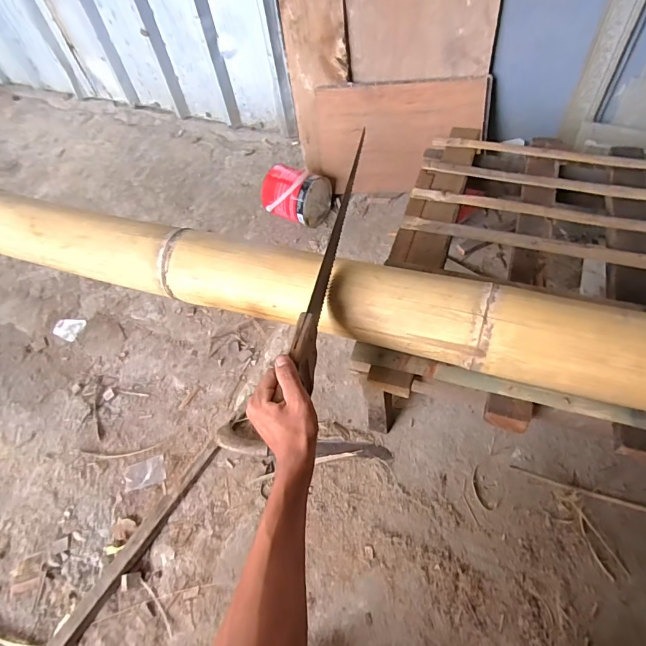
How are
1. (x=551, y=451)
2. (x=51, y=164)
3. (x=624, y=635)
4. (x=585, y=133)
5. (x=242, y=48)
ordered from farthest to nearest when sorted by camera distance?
(x=51, y=164), (x=242, y=48), (x=585, y=133), (x=551, y=451), (x=624, y=635)

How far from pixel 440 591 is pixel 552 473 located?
0.308 m

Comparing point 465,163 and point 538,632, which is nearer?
point 538,632

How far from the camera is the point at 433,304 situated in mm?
506

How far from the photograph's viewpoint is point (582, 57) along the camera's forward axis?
0.931 meters

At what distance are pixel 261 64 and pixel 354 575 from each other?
1500 mm

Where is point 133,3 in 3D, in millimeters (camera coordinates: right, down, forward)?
(-627, -1067, 1423)

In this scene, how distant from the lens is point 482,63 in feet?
3.390

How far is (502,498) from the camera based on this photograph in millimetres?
742

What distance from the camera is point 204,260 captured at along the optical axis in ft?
2.020

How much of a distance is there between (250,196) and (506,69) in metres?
0.851

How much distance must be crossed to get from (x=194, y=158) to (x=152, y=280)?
1.101 metres

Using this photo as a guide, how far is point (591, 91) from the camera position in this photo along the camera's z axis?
3.143 feet

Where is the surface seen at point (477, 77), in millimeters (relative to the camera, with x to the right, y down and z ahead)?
(409, -643, 1047)

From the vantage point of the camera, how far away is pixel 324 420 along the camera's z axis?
2.913ft

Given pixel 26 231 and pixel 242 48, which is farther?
pixel 242 48

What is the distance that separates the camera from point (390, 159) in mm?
1236

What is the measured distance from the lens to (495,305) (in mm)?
481

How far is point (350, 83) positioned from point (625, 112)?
71.1 cm

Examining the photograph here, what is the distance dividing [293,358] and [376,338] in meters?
0.129

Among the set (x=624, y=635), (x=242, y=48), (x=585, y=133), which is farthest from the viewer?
(x=242, y=48)

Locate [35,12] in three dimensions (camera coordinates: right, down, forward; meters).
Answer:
(-1.093, -1.191, 1.660)

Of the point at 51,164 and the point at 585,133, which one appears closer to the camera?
the point at 585,133
